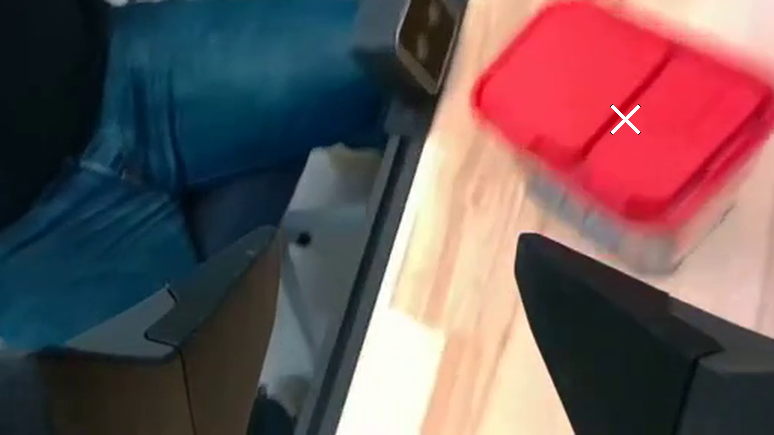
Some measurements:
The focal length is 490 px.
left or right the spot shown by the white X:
right
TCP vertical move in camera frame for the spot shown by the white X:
up
